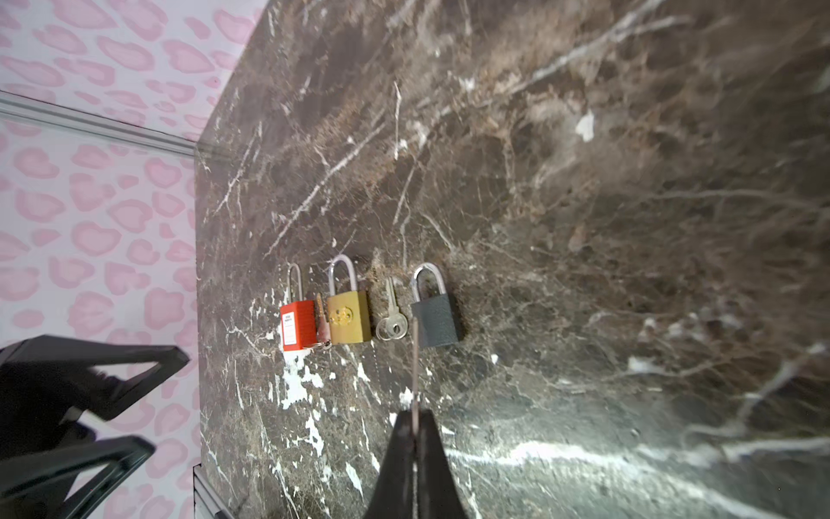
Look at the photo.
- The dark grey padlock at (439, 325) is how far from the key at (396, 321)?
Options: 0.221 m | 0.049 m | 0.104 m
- 0.049 m
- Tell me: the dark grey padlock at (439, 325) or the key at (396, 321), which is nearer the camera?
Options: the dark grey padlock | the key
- the dark grey padlock
